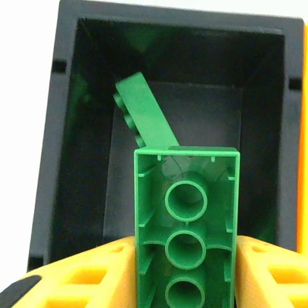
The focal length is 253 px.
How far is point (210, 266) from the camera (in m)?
0.092
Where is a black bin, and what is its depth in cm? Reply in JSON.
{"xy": [177, 12], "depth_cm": 12.0}
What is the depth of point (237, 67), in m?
0.160
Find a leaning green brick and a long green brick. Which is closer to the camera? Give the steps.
Leaning green brick: pixel (145, 115), depth ≈ 16.0 cm
Long green brick: pixel (186, 212), depth ≈ 8.5 cm
Depths: 8.5 < 16.0
Answer: long green brick
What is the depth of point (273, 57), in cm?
13.4
